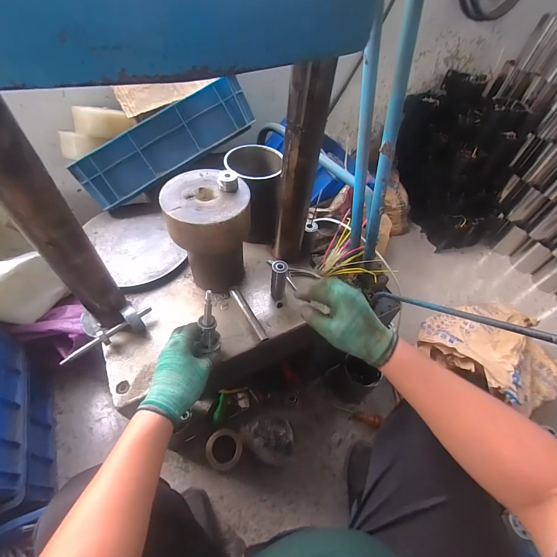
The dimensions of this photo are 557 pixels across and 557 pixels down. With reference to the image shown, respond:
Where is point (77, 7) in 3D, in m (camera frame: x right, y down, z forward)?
(-0.146, -0.196, 0.212)

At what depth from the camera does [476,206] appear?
1394mm

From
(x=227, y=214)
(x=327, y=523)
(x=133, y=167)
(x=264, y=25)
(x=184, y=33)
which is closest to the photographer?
(x=184, y=33)

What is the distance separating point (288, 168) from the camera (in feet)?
1.68

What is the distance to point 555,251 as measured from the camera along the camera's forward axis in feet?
3.97

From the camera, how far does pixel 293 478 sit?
818 millimetres

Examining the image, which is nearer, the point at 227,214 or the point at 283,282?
the point at 227,214

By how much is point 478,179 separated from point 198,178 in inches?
52.65

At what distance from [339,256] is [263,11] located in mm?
558

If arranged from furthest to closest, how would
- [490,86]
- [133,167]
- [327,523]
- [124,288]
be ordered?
[490,86] > [327,523] > [133,167] > [124,288]

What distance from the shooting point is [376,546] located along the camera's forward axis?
1.204ft

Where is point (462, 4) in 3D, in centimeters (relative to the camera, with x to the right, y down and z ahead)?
(69.3, -103.1, 110.0)

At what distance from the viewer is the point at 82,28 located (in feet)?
0.72

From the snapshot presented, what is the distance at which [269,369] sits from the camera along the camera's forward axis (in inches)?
36.83

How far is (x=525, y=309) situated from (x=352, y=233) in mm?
986

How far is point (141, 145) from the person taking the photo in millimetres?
655

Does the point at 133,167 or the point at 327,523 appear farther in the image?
the point at 327,523

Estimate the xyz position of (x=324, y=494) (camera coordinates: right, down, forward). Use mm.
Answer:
(124, 584, 793)

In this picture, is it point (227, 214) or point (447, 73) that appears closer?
point (227, 214)

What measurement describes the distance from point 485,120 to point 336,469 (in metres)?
1.37

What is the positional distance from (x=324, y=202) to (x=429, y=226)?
78.5cm

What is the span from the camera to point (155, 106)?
2.117ft

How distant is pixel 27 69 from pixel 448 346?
3.221ft
